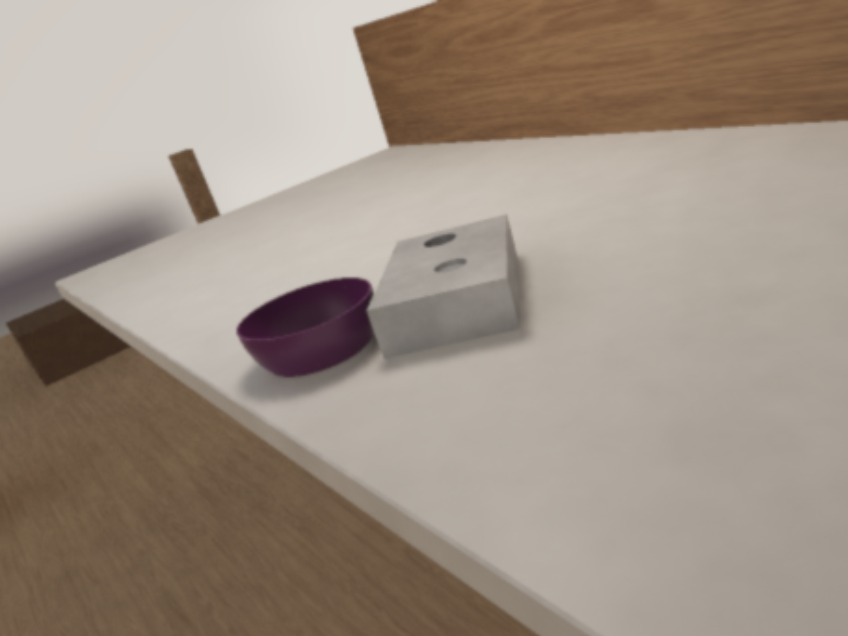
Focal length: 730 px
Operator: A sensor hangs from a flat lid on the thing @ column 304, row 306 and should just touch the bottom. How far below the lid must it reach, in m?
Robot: 0.039 m
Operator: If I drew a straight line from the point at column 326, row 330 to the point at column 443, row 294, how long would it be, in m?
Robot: 0.098 m
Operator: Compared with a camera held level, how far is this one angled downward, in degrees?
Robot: 21 degrees
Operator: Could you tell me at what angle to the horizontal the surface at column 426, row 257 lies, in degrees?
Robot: 3 degrees
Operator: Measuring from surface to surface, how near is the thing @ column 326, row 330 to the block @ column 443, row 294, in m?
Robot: 0.006 m
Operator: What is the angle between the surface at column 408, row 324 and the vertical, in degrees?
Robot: 0 degrees
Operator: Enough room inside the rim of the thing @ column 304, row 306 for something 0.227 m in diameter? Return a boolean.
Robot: false
